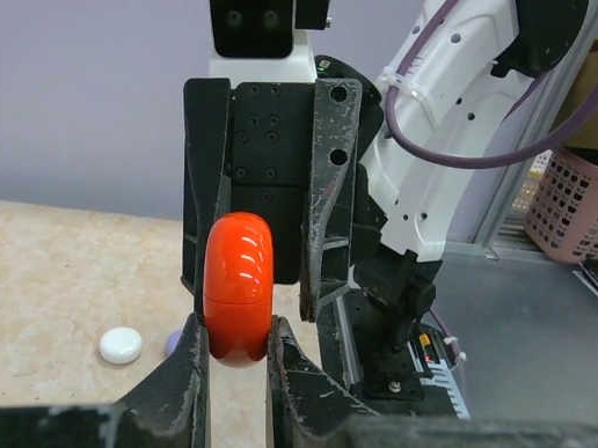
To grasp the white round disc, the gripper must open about 4.6 cm.
